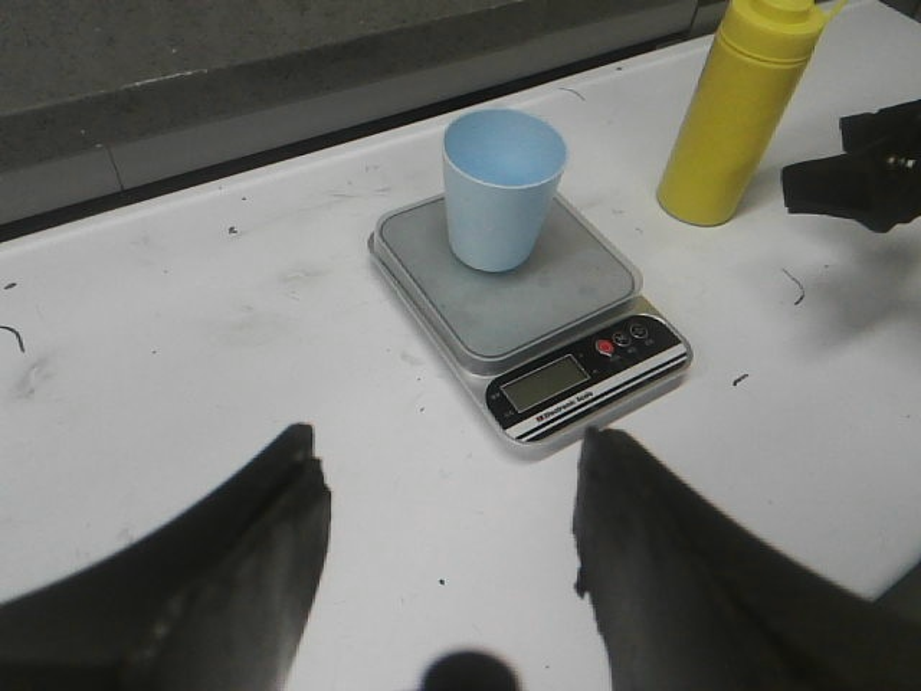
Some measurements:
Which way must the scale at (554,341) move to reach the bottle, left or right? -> Right.
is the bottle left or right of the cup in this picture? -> Right.
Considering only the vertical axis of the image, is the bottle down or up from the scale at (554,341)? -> Up.
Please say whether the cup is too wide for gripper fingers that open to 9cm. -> No.
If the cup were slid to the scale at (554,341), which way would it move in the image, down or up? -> Down.
